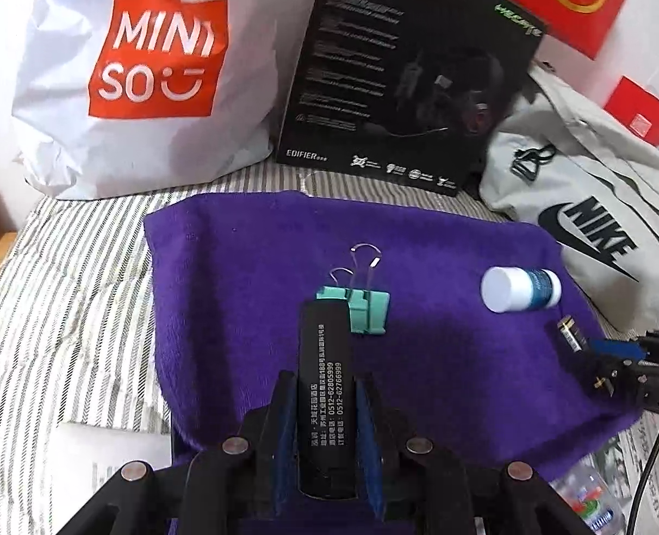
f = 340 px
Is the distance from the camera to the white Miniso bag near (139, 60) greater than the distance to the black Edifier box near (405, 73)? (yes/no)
no
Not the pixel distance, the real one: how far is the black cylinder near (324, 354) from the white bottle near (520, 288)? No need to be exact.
0.19 metres
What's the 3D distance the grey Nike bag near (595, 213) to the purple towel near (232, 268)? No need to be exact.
0.37 metres
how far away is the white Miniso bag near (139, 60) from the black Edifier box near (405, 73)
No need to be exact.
0.21 metres
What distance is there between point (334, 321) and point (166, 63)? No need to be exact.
0.17 metres
